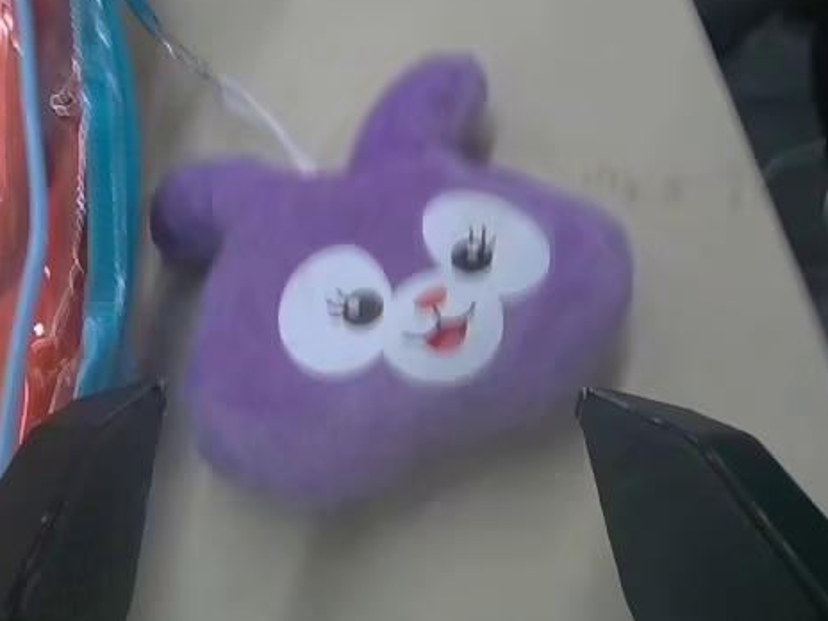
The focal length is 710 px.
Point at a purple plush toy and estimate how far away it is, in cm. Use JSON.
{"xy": [404, 304], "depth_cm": 14.2}
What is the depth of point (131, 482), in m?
0.085
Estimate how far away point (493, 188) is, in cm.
14.8
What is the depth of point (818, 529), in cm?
6.4
